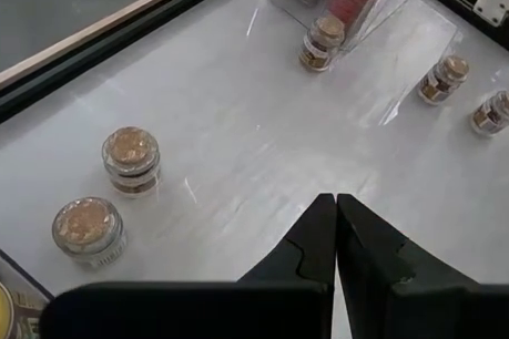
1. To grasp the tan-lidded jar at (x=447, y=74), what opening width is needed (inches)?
Maybe 1.6 in.
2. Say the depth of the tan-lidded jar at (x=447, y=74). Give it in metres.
0.436 m, roughly.
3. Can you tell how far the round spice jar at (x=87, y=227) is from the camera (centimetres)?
The depth is 23.1 cm.
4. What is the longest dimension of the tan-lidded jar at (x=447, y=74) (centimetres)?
I'd guess 6.6 cm.
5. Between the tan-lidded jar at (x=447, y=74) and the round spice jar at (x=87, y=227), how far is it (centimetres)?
They're about 40.2 cm apart.
